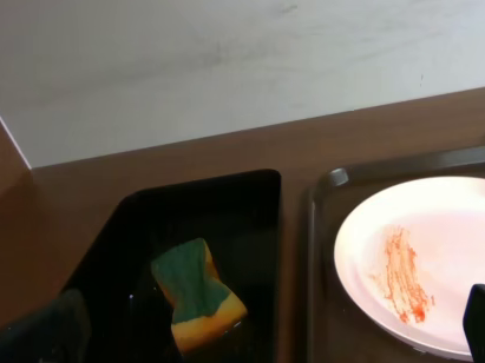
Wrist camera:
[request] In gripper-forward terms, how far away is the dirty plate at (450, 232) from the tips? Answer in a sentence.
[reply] The along-axis distance from the fingertips to the dirty plate at (450, 232) works out to 20.5 cm.
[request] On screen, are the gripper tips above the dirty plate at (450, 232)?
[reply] No.
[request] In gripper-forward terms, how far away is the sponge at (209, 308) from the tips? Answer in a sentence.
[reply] The along-axis distance from the fingertips to the sponge at (209, 308) works out to 14.2 cm.
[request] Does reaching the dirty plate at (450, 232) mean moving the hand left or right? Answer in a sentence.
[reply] To grasp the dirty plate at (450, 232), the jaws have to slide right.
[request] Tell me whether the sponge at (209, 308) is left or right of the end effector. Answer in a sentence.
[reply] To line up with the sponge at (209, 308), the gripper must shift left.
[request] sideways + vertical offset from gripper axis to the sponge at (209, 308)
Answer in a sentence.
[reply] In gripper coordinates, pointing the fingers straight at the sponge at (209, 308) calls for a shift of 5.2 cm to the left and 14.5 cm down.
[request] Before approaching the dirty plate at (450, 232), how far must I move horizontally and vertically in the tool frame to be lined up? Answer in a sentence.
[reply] To line the gripper up with the dirty plate at (450, 232) in its own frame, it should move 14.8 cm to the right and 12.0 cm down.
